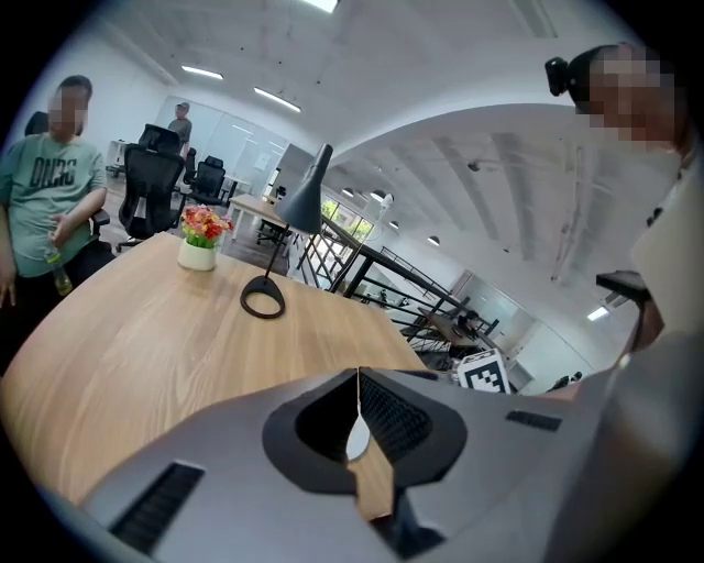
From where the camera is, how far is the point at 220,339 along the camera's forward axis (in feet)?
0.99

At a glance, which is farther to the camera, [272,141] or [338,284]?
[272,141]

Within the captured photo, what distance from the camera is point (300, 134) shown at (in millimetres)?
3565

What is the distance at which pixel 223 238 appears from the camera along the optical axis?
152.3 cm

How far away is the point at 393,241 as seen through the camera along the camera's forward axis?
22.846 feet

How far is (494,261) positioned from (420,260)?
2.69 metres

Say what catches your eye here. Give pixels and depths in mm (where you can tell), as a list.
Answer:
- black lamp [300,207]: 371 mm
- flower pot [199,240]

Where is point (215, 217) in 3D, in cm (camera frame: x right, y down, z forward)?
(-40.8, -19.5, 38.6)

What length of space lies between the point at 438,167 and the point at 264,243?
4.19 m

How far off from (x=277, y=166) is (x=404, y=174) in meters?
3.73

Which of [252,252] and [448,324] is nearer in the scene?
[448,324]

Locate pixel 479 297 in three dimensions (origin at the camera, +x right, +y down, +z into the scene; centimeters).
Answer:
(452.8, 51.1, 518.6)

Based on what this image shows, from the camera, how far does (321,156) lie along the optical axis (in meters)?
0.42

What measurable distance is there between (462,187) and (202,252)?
4.79 metres

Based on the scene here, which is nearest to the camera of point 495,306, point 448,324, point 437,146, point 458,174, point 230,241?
point 448,324

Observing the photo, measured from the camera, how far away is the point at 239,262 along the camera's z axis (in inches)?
23.35

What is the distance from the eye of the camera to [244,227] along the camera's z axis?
3.00 meters

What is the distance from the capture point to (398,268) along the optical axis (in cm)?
148.0
